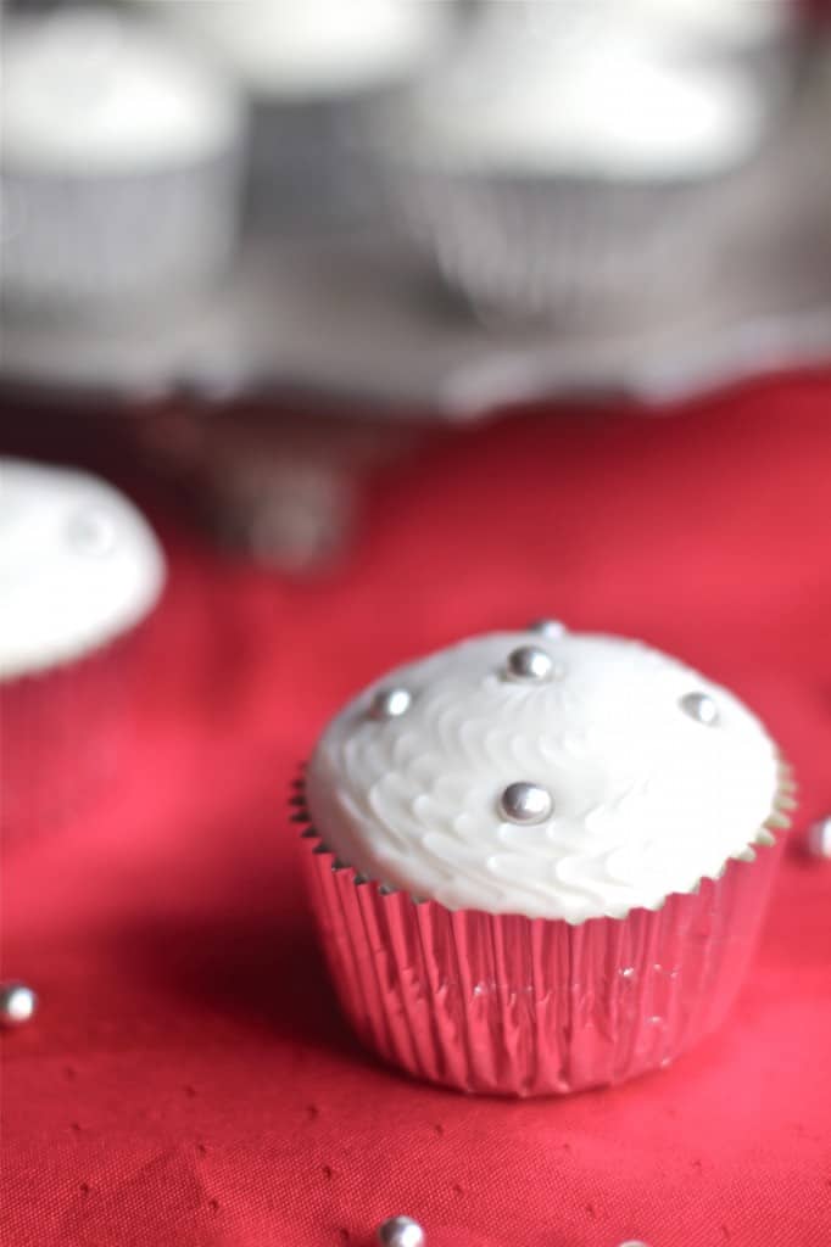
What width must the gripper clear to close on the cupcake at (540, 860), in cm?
6.7
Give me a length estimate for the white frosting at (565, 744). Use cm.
6.4
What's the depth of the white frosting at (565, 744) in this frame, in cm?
33.6
